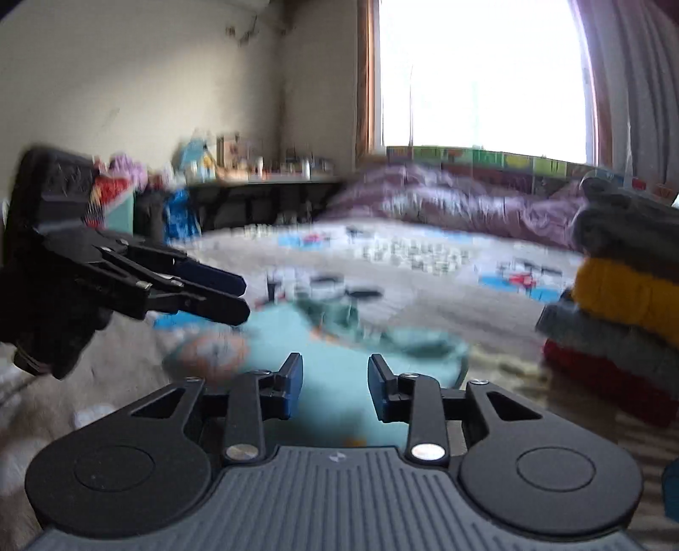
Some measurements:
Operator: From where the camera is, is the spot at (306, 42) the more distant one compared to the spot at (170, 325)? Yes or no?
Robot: Yes
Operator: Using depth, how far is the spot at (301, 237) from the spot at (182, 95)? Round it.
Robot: 149 centimeters
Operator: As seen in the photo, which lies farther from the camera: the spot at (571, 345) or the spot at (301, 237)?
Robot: The spot at (301, 237)
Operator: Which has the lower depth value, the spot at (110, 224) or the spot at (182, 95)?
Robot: The spot at (110, 224)
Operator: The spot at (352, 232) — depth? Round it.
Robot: 110 centimeters
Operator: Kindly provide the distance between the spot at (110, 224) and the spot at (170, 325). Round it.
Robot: 102 centimeters
